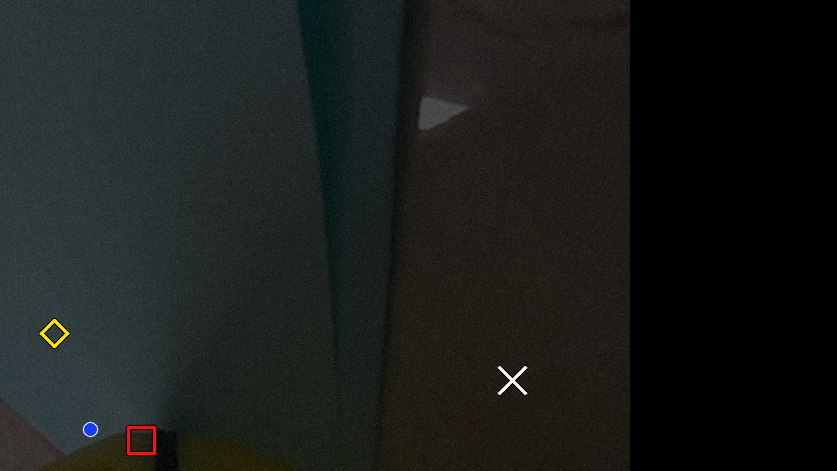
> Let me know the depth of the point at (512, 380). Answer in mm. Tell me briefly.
Roughly 60mm from the viewpoint.
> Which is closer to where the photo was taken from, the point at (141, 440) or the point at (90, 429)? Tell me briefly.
The point at (141, 440), it seems.
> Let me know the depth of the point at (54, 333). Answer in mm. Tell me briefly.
103mm or so.
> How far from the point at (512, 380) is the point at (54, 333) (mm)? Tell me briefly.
The distance is about 61mm.
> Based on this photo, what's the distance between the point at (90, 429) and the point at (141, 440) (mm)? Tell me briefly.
The distance is about 28mm.
